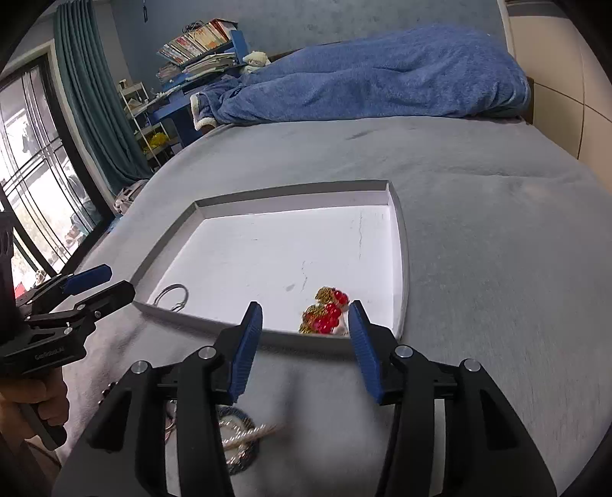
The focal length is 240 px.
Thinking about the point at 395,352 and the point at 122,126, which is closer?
the point at 395,352

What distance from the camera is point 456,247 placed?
20.5 centimetres

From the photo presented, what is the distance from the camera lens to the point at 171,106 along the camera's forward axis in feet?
3.92

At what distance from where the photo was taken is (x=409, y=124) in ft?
1.72

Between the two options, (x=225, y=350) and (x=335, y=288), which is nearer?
(x=225, y=350)

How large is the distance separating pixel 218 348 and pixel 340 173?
1.145ft

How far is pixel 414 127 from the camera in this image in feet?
1.62

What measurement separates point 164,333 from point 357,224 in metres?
0.25

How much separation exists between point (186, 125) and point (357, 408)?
211.5 cm

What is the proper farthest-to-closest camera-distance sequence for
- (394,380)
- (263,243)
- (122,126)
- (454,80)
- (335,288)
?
(122,126) > (454,80) > (263,243) > (335,288) > (394,380)

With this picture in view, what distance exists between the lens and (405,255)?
177 millimetres

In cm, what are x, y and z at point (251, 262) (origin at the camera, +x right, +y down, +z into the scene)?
(-5.9, 1.2, 25.9)

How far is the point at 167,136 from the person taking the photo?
177.8 cm

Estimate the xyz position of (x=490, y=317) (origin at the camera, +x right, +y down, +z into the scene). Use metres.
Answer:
(0.155, 0.055, 0.143)

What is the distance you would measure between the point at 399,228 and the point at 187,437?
0.702ft

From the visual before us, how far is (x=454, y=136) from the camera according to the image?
42.5 centimetres

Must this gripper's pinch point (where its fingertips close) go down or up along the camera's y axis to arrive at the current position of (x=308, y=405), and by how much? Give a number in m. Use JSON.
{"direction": "down", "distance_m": 0.072}

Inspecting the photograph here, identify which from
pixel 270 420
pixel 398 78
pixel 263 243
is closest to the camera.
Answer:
pixel 270 420

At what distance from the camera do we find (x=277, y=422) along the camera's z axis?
0.13 m

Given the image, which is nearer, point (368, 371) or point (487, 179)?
point (368, 371)

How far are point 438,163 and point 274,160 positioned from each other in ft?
1.11

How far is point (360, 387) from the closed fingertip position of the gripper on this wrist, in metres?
0.07

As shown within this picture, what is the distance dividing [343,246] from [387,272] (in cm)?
5.6

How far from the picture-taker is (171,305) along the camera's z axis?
237 mm

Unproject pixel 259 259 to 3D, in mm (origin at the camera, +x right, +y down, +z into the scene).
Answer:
(-49, 9, 259)

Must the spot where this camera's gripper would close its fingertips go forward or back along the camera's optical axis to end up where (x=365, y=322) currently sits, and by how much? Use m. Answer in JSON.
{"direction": "back", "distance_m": 0.033}

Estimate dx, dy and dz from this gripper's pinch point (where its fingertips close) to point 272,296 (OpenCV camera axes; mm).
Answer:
(-30, 6, 88)
